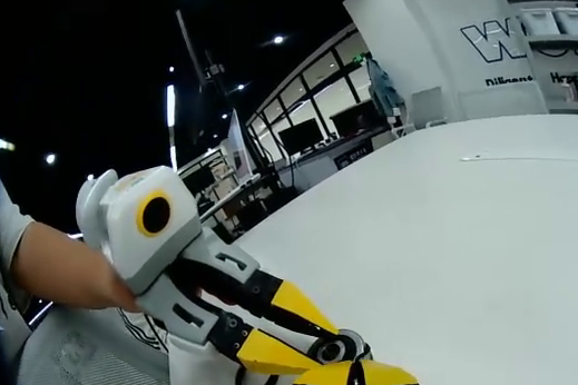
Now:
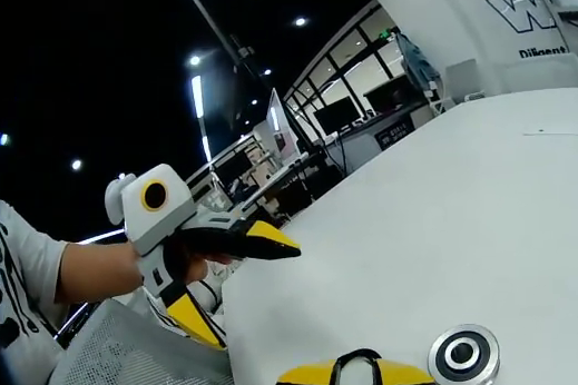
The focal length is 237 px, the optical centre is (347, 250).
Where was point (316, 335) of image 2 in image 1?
hidden
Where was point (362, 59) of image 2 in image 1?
[333, 82]
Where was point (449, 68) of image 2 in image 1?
[414, 95]
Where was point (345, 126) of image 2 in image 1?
[308, 147]
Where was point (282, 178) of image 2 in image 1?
[234, 197]
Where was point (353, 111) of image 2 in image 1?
[317, 133]
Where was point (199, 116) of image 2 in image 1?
[170, 125]
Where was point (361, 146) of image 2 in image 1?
[319, 168]
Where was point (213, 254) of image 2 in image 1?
moved
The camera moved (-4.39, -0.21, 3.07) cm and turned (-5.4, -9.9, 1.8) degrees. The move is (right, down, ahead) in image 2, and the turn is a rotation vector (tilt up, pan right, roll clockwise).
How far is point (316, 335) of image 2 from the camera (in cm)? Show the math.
Same point in image 1: hidden, so can't triangulate
Depth by eye ≈ 21.2 cm
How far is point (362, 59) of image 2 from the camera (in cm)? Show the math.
Same point in image 1: (333, 82)
Lens distortion: too large to triangulate
Depth by eye ≈ 295.0 cm
